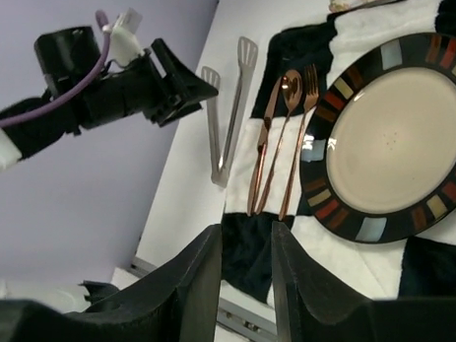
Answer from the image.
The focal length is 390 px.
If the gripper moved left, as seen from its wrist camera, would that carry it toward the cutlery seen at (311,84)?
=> no
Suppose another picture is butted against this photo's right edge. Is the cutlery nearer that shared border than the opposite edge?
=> yes
